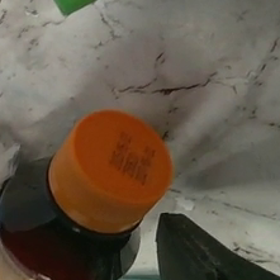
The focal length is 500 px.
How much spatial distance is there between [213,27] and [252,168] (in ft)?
0.146

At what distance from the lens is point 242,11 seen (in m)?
0.116

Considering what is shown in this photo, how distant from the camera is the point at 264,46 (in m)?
0.120

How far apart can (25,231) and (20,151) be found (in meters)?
0.044

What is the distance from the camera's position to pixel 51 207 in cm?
12.9

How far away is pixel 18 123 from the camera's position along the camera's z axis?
0.533ft

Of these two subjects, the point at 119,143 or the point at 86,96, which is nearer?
the point at 119,143

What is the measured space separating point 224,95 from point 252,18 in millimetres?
22

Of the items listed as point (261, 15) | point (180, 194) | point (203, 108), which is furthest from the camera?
point (180, 194)

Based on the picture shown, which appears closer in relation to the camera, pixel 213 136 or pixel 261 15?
pixel 261 15

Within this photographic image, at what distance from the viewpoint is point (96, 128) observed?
0.406 ft

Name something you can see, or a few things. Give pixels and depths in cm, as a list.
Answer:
- amber bottle (104, 172): 11.7 cm

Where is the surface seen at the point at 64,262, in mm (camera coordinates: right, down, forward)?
(-20, 33, 132)

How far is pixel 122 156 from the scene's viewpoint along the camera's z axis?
4.78 inches

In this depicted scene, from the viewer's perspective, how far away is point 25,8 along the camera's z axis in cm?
13.2

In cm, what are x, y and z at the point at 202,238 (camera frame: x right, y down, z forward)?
(1.4, 2.3, 11.8)

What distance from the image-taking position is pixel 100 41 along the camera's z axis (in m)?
0.132

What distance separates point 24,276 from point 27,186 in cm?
2.5
